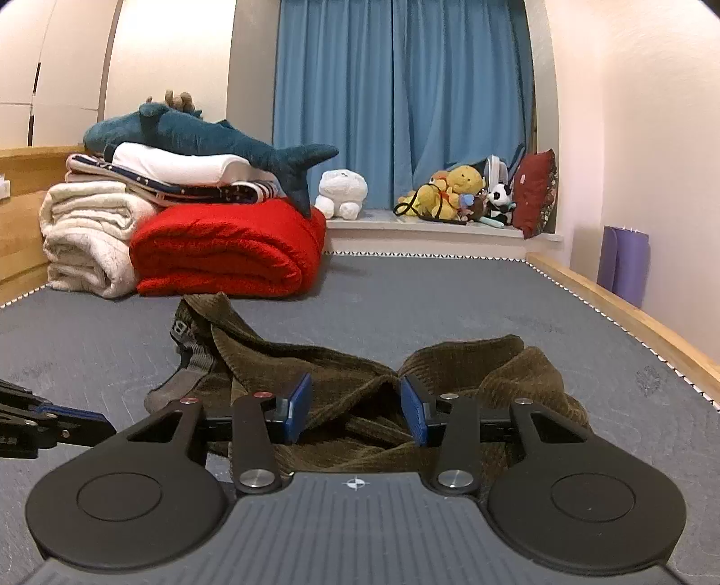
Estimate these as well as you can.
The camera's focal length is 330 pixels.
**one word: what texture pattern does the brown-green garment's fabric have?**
Ribbed

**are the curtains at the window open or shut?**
Shut

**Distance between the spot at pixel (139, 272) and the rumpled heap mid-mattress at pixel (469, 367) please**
99.7 centimetres.

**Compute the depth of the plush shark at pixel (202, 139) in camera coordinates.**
98.5 centimetres.

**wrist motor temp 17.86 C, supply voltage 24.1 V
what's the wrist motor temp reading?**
17.86 C

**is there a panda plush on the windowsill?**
Yes, there's a panda plush on the sill.

